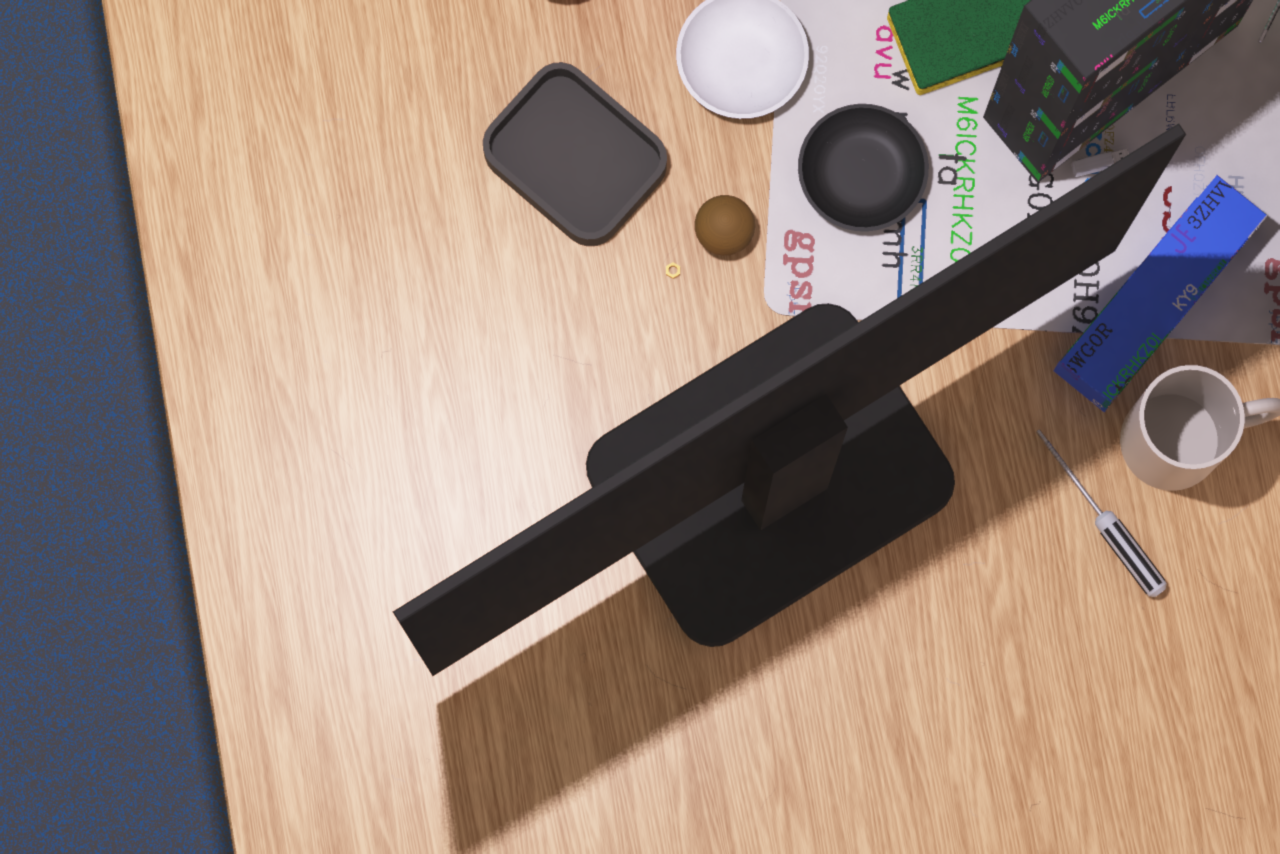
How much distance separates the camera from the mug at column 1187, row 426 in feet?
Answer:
8.5ft
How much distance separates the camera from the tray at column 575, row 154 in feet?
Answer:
8.6ft
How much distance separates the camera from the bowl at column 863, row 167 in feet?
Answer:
8.6ft
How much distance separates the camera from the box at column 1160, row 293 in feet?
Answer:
8.4ft
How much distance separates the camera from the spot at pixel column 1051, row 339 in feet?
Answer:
8.5ft
